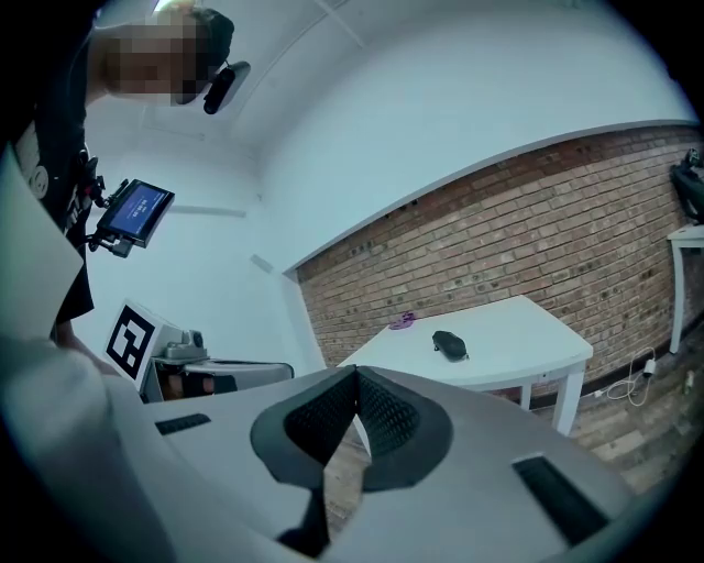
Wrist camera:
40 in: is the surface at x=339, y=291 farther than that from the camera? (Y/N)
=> Y
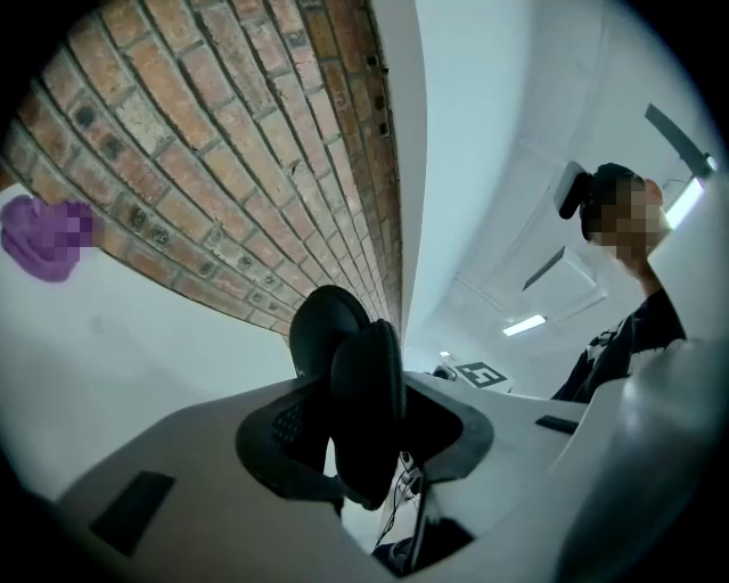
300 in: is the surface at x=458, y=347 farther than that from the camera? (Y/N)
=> N
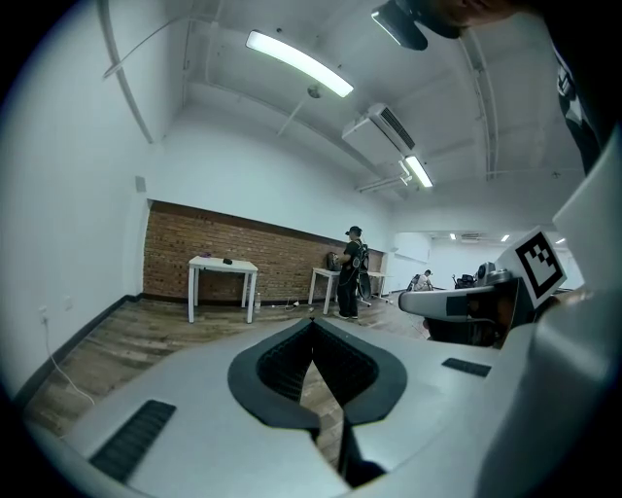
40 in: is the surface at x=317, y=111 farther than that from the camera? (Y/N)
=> Y
